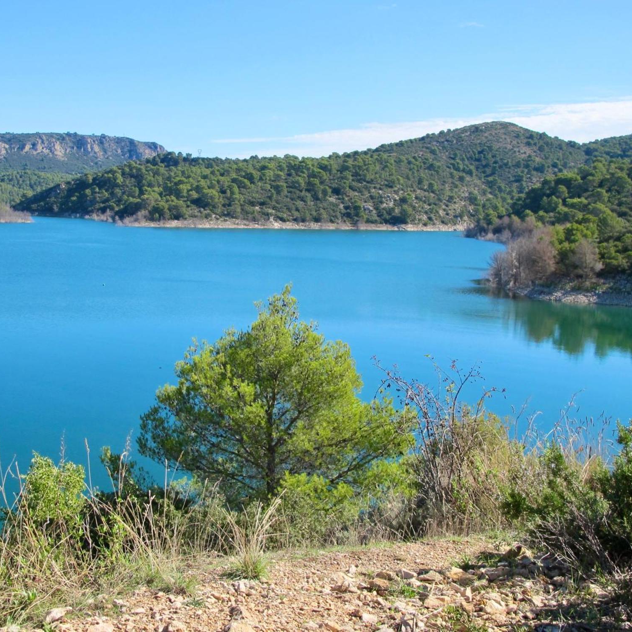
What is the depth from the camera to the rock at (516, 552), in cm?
363.3
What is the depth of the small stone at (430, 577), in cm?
336.7
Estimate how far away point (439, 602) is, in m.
3.01
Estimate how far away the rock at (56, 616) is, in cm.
294.5
